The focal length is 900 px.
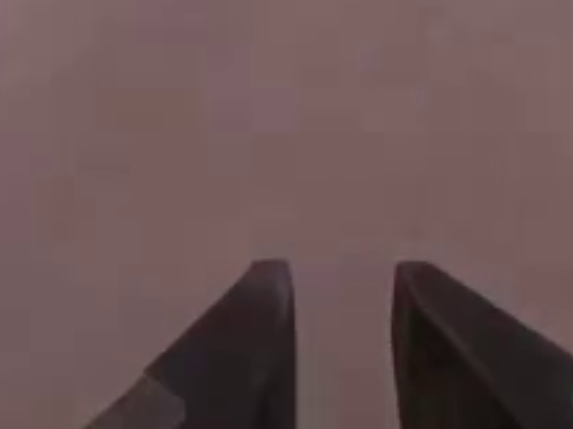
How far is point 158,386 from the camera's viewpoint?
7.4 centimetres

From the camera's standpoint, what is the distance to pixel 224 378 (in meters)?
0.07

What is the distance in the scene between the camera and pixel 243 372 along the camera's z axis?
0.08m

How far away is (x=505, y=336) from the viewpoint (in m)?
0.09

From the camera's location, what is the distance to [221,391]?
0.07 m

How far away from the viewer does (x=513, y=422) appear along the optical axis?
0.225 feet
